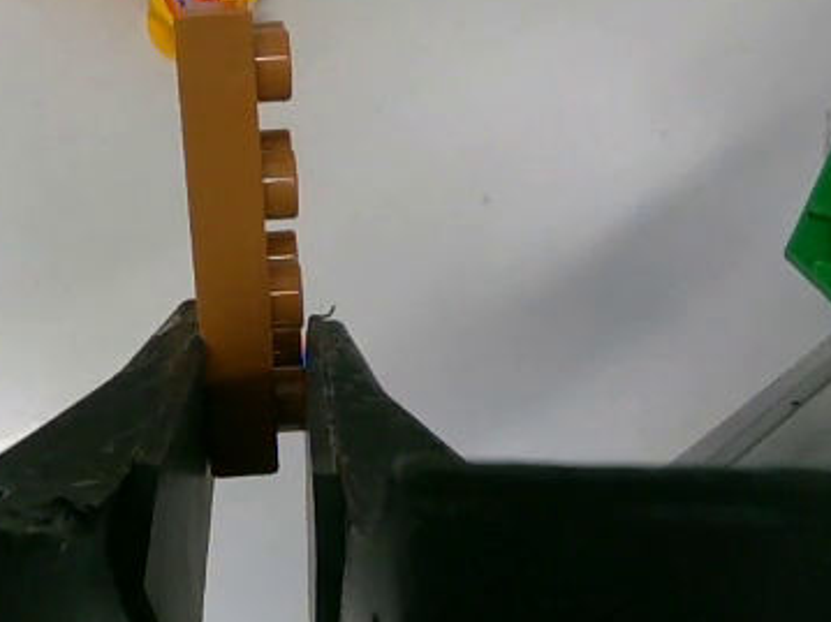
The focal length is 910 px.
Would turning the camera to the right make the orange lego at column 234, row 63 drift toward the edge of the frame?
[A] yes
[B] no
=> [A]
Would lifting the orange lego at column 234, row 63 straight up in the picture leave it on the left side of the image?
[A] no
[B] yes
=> [B]
